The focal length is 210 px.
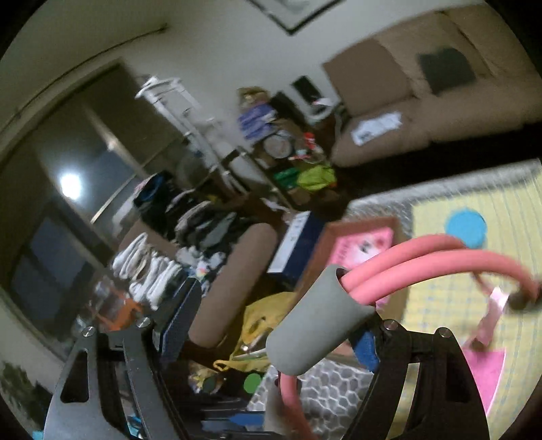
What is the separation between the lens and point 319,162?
4.544 ft

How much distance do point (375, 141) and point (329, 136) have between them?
1.112ft

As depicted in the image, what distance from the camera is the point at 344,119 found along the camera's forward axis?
4.490 ft

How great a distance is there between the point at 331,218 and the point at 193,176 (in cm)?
128.0

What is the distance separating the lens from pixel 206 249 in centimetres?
109.1

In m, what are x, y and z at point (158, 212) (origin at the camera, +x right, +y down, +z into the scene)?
(-0.618, -0.071, 1.093)

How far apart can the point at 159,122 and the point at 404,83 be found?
2.052 metres

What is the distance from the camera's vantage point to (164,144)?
1628mm

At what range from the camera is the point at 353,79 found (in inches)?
47.11

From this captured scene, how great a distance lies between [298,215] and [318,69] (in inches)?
52.00

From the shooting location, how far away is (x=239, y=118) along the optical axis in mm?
1869

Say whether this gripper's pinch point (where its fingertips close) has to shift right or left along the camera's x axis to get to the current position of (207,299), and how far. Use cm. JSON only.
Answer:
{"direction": "left", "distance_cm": 27.8}

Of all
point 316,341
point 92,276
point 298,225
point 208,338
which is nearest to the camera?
point 316,341

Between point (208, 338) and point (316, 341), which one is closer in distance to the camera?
point (316, 341)

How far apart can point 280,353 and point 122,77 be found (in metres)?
2.531

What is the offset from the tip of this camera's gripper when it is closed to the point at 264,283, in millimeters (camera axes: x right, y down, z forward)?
(-6, 259, 905)

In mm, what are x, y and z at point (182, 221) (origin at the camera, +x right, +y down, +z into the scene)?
(-463, -18, 1099)

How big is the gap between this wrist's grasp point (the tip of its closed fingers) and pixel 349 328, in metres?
0.076

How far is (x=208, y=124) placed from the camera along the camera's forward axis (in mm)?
1764

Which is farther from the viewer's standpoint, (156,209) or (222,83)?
(222,83)

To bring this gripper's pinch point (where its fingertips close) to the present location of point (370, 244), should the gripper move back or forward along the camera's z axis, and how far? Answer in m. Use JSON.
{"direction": "forward", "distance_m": 0.283}

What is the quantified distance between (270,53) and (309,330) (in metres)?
2.129

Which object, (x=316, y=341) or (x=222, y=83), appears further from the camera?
(x=222, y=83)

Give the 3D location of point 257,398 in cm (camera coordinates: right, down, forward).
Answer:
(-2.0, 46.1, 41.2)

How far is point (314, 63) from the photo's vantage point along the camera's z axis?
1.365 metres

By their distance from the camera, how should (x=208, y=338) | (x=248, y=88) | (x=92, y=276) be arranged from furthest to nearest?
(x=92, y=276)
(x=248, y=88)
(x=208, y=338)

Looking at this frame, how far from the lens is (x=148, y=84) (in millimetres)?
940
